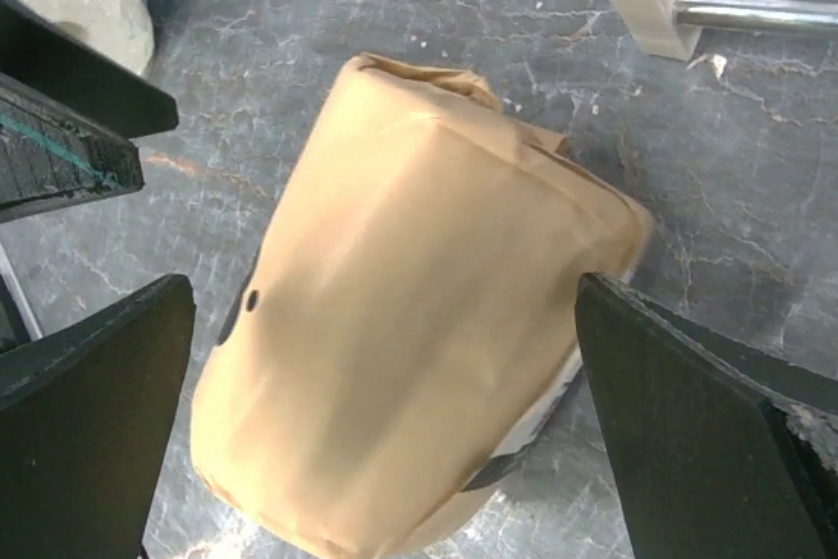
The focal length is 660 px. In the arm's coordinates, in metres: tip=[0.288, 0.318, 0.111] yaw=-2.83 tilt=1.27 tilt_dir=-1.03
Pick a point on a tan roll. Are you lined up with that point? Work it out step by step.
Tan roll: pixel (390, 369)
Spot straight below the gripper: (384, 288)
Gap right in the picture ≈ -0.004 m
Gap up in the picture ≈ -0.018 m
Picture right, in the arm's axes = (cos(yaw), sin(yaw)) = (cos(-2.83), sin(-2.83)) = (-0.952, -0.307)
Picture up, in the arm's axes = (-sin(yaw), cos(yaw)) = (0.307, -0.952)
Move = gap right × picture right + gap up × picture up = -0.004 × (-0.952, -0.307) + (-0.018) × (0.307, -0.952) = (-0.002, 0.018) m
Goal = tip + move = (0.288, 0.318) + (-0.002, 0.018) = (0.286, 0.336) m
Length of the move = √((-0.002)² + 0.018²) = 0.018 m
Lined up (within 0.02 m)? 0.018 < 0.02, so yes
